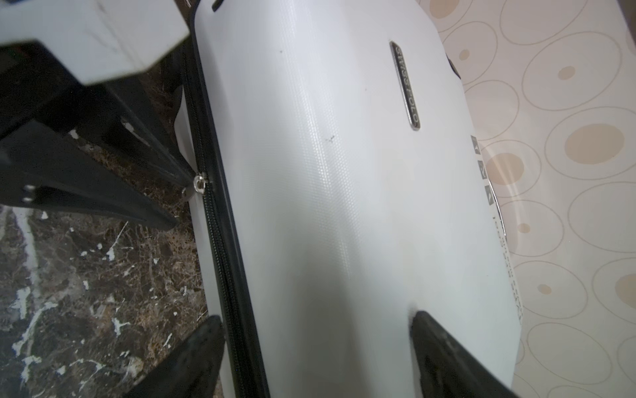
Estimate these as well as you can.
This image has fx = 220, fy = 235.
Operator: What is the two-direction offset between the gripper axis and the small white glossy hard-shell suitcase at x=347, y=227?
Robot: It's 1.2 cm to the right and 3.6 cm up in the gripper's frame.
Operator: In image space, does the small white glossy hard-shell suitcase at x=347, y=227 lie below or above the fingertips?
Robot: The small white glossy hard-shell suitcase at x=347, y=227 appears above the fingertips in the image.
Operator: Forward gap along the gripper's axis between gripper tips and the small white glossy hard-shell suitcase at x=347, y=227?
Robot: It's 1.5 cm.
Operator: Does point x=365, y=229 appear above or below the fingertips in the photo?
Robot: In the photo, point x=365, y=229 is above the fingertips.
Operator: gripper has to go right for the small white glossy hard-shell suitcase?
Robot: yes
